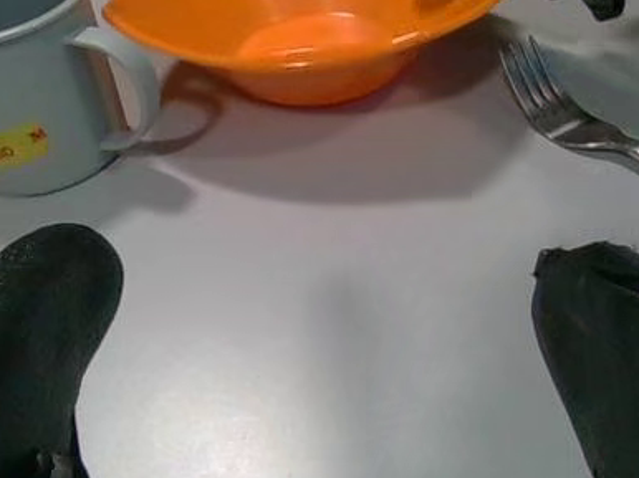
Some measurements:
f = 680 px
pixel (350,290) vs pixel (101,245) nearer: Pixel (101,245).
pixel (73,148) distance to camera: 10.9 inches.
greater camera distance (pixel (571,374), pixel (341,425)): Pixel (341,425).
